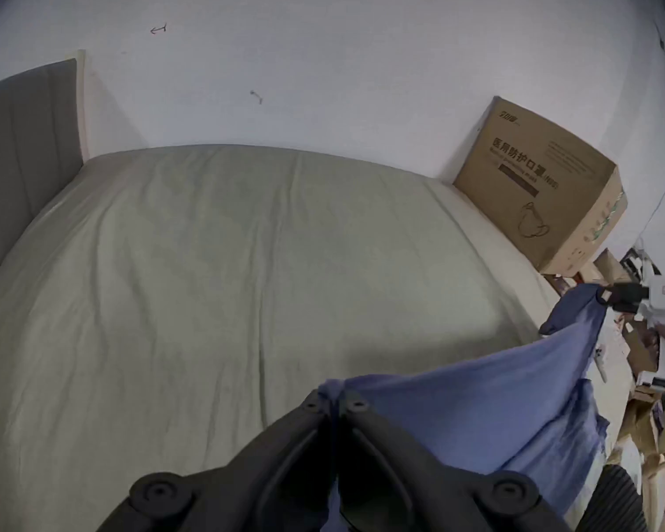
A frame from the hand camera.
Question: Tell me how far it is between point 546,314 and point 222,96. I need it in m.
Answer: 1.103

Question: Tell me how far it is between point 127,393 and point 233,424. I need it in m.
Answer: 0.117

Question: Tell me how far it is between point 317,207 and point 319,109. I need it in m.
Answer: 0.447

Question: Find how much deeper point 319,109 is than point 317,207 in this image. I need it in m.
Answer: 0.211

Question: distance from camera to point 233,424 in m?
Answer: 0.189

